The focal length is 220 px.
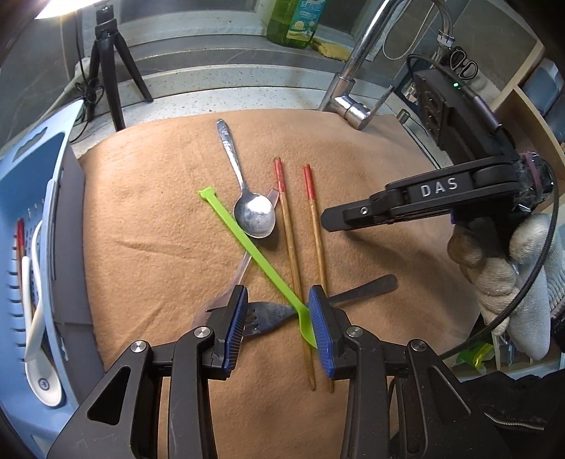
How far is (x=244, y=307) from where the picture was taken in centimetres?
10.6

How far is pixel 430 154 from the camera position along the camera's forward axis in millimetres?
466

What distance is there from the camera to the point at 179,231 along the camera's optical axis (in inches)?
6.48

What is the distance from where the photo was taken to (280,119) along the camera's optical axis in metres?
0.26

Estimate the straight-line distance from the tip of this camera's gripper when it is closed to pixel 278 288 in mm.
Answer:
38

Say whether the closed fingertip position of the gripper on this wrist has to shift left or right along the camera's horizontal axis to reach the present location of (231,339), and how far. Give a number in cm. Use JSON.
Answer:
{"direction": "left", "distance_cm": 1.8}

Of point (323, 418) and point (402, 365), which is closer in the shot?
point (402, 365)

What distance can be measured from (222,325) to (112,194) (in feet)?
0.56

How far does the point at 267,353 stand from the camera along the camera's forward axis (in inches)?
5.65

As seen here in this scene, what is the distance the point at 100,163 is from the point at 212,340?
22.2cm

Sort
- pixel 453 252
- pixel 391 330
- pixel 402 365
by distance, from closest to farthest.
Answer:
pixel 402 365, pixel 453 252, pixel 391 330

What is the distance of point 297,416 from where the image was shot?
12.4cm

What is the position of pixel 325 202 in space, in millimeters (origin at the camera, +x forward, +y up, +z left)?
(216, 34, -47)

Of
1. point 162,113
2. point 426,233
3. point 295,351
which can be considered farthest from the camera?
point 162,113

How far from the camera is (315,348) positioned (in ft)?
0.50

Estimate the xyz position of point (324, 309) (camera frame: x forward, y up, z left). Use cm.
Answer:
(9.4, -3.4, -2.1)

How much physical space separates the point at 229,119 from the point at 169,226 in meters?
0.15

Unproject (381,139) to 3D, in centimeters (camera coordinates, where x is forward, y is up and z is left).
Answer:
(31.0, 16.1, -17.1)

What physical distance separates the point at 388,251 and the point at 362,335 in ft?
0.54

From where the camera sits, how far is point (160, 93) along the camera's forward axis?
27.9 cm

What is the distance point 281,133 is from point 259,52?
0.737ft

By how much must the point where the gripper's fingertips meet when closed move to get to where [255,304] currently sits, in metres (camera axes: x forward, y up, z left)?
(0.026, -0.016, 0.017)

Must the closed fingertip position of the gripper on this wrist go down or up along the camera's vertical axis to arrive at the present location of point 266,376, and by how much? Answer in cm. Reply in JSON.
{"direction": "down", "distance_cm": 6.8}

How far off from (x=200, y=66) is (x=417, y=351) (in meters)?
0.44

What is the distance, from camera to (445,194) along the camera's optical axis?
0.08 m

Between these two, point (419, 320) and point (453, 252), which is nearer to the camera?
point (453, 252)

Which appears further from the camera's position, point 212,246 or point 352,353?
point 212,246
